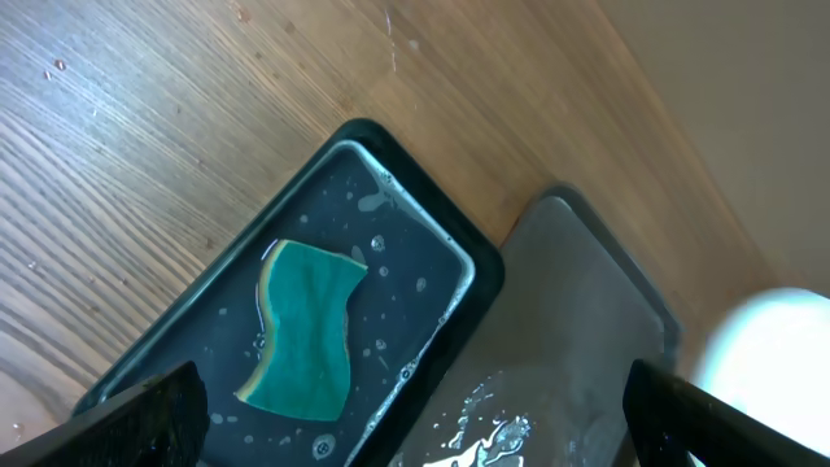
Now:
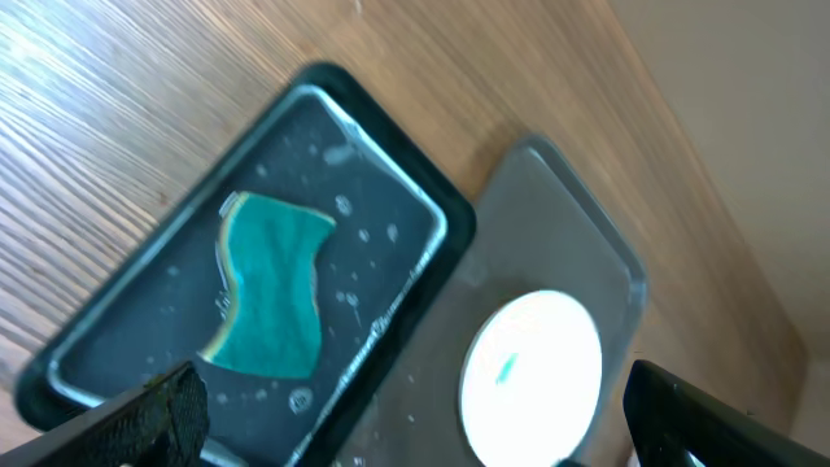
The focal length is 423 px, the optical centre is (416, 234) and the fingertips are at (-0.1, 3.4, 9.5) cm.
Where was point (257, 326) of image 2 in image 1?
[291, 368]
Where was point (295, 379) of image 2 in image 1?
[323, 422]
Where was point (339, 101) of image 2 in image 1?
[374, 153]
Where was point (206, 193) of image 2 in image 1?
[250, 238]
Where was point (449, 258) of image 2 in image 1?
[478, 306]
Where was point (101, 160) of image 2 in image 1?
[159, 208]
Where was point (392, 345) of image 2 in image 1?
[420, 391]
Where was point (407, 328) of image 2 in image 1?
[436, 375]
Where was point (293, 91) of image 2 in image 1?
[333, 144]
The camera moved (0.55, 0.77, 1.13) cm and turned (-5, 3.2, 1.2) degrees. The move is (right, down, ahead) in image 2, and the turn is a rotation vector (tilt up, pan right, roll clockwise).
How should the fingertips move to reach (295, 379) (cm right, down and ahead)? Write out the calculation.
In image 1: (323, 422)
Lens distortion: small, but there's too little parallax to triangulate reliably
Estimated depth ≈ 31.1 cm
Right of the camera = (x − centre x) × depth ÷ focal length = (295 − 416) × 31.1 ÷ 423 = -8.9 cm
Down from the camera = (y − centre y) × depth ÷ focal length = (379 − 234) × 31.1 ÷ 423 = 10.7 cm
Offset = (right, down, depth) − fingertips = (-8.9, 10.7, 31.1) − (-0.1, 3.4, 9.5) = (-8.8, 7.3, 21.6) cm
Between the fingers? no
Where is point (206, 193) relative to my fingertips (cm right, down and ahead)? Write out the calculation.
In image 1: (250, 238)
Lens distortion: small, but there's too little parallax to triangulate reliably
Estimated depth ≈ 27.9 cm
Right of the camera = (x − centre x) × depth ÷ focal length = (206 − 416) × 27.9 ÷ 423 = -13.9 cm
Down from the camera = (y − centre y) × depth ÷ focal length = (193 − 234) × 27.9 ÷ 423 = -2.7 cm
Offset = (right, down, depth) − fingertips = (-13.9, -2.7, 27.9) − (-0.1, 3.4, 9.5) = (-13.8, -6.1, 18.4) cm
Between the fingers? no
